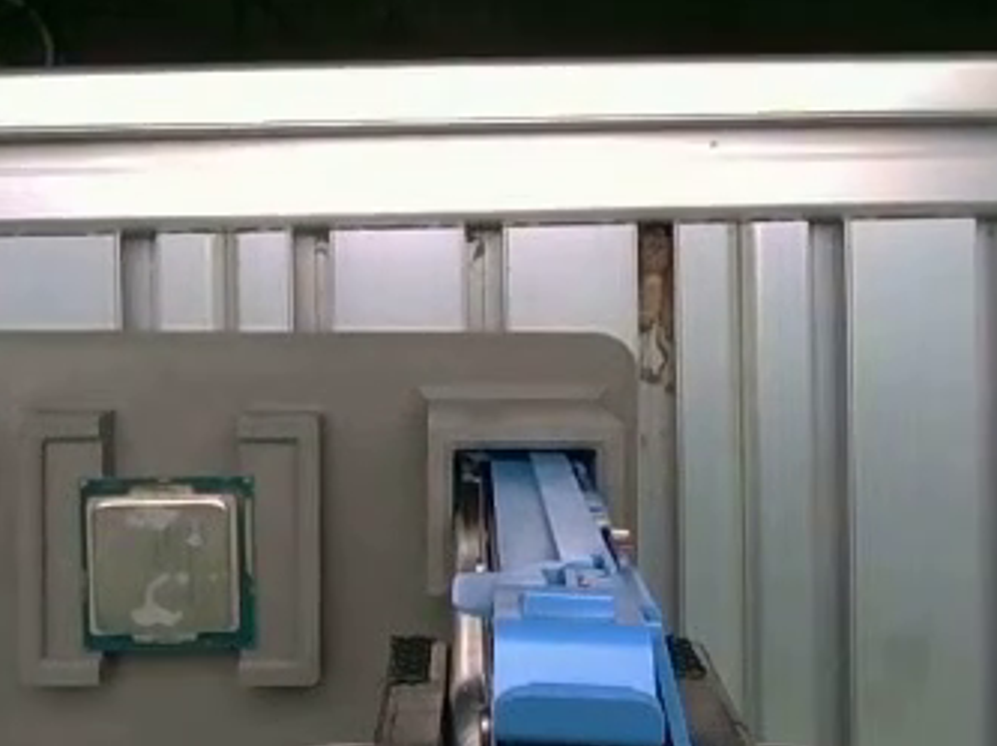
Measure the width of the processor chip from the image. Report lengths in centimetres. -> 3.5
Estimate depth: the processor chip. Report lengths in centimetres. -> 25.4
